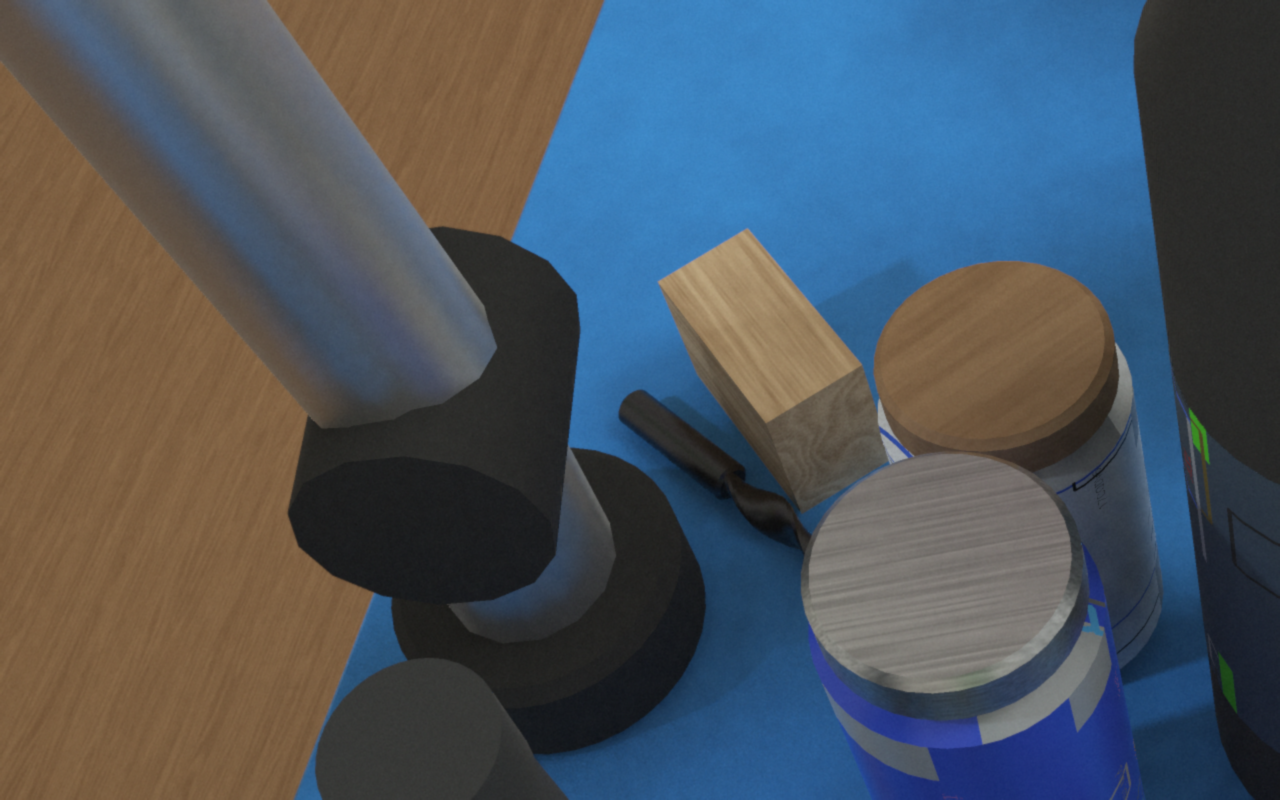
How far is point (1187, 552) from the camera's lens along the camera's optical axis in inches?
21.69

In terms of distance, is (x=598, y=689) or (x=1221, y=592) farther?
(x=598, y=689)

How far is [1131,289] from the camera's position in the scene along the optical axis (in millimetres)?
610

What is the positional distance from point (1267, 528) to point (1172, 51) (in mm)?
109

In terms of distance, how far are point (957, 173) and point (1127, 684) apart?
0.642 ft

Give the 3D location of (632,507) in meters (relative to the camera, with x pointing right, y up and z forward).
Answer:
(-0.002, -0.030, 0.569)

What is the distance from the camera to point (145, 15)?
0.384m

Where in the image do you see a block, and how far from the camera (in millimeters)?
[776, 369], 570 millimeters

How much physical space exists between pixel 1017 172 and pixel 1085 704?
28.5 centimetres

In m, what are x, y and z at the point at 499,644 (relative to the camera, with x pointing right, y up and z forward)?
(-0.038, -0.067, 0.553)

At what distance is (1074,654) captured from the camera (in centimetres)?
39.5

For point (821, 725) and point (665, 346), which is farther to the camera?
point (665, 346)

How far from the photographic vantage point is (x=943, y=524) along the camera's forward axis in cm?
40.1

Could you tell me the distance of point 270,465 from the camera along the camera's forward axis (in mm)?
1856

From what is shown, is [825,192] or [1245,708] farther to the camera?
[825,192]

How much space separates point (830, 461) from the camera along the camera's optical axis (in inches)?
22.99

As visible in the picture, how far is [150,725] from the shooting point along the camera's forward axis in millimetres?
1716

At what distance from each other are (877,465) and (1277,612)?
0.629 ft
